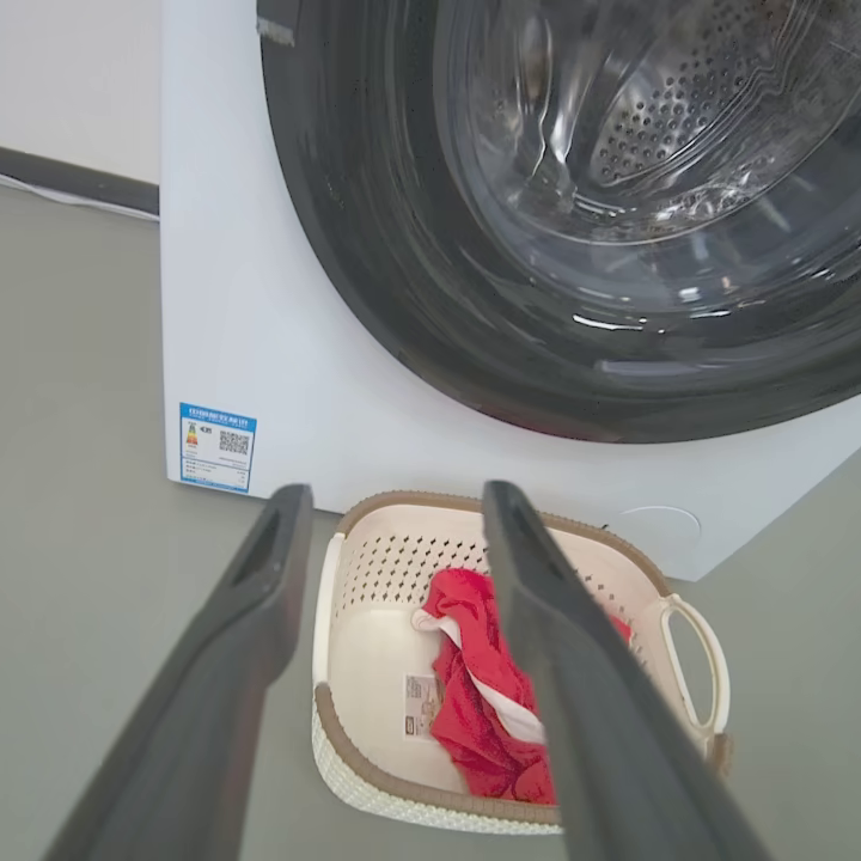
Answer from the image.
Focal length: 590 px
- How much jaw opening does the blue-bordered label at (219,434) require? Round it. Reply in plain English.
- About 7cm, judging by the image.
